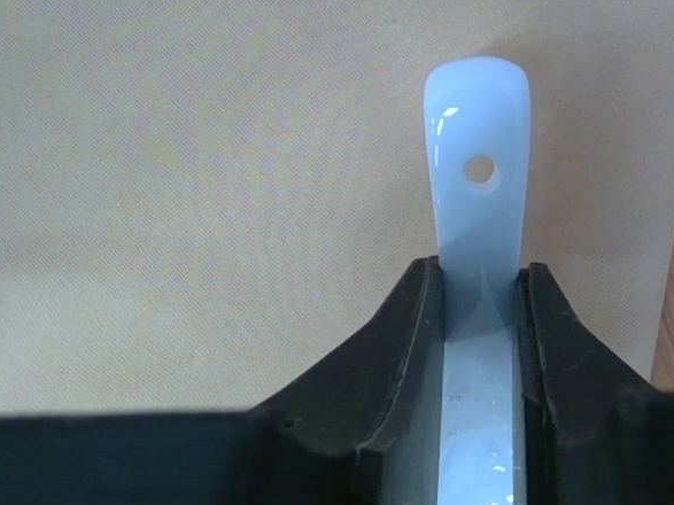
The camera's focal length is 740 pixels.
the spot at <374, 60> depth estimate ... 150 mm
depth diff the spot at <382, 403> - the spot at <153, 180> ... -87 mm
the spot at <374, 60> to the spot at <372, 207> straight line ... 32 mm
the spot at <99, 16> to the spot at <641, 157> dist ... 115 mm
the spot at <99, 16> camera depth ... 154 mm
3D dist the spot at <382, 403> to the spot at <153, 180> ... 102 mm
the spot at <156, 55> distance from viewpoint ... 156 mm
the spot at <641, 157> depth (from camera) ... 149 mm
